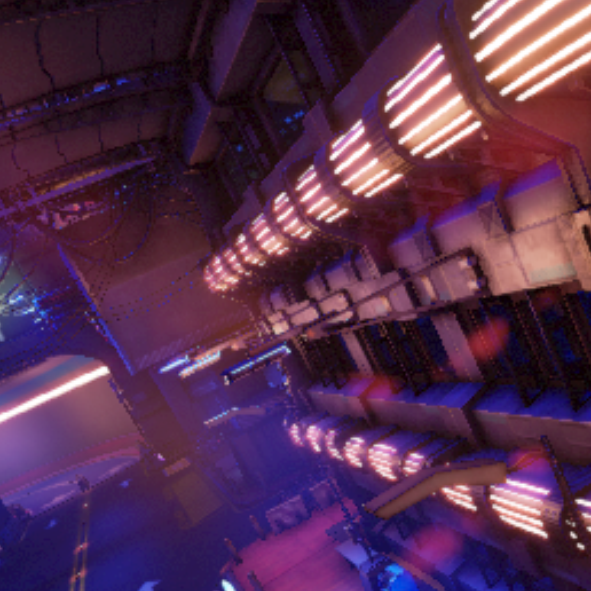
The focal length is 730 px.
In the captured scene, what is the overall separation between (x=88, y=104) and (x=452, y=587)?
12.4 m

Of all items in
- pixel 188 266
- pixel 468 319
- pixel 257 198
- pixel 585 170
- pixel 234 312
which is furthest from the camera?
pixel 234 312

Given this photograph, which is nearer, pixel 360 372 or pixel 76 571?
pixel 360 372

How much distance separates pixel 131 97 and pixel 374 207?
827 centimetres

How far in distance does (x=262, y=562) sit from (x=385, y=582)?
983 centimetres

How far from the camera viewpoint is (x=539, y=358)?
9.38m

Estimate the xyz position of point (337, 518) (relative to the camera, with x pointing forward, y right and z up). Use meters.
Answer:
(25.78, 1.47, -8.02)

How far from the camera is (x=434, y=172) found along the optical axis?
306 inches

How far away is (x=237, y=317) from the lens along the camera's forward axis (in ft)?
119

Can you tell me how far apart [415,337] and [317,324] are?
5.31 metres

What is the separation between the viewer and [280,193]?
12.3m

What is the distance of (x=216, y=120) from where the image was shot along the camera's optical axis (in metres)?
16.3

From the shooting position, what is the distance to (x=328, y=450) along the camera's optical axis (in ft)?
56.4

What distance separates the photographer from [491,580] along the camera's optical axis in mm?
14517

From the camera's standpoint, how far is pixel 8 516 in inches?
2401

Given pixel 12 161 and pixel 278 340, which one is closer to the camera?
pixel 278 340

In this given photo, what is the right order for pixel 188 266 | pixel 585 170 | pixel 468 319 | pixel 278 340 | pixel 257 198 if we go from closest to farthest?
pixel 585 170 < pixel 278 340 < pixel 468 319 < pixel 257 198 < pixel 188 266

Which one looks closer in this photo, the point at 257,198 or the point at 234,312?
the point at 257,198

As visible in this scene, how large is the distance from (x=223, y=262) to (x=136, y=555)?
76.8 ft

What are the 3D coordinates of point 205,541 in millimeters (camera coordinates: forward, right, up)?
(32190, -3883, -10767)

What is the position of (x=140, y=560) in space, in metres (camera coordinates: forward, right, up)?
(34.50, -6.99, -12.26)

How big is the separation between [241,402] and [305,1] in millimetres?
27797

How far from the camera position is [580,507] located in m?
7.38
